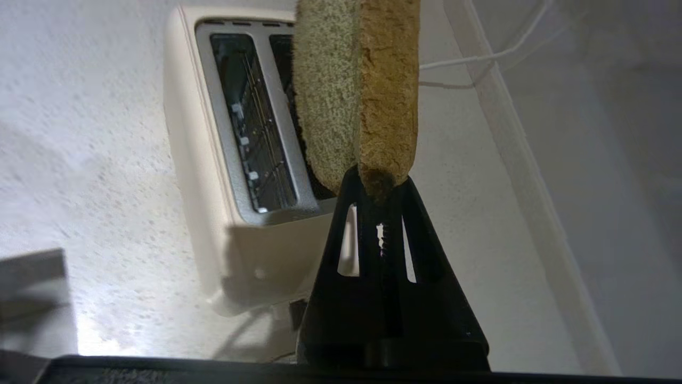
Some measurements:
What depth would a depth sensor at the camera report for the surface at (x=618, y=189)? It's 46.8 cm away.
So how far away from us is the surface at (x=441, y=70) in this picture? I'd say 58.0 cm.
Determine whether the surface at (x=493, y=334) is positioned farther from the camera than the surface at (x=163, y=257). Yes
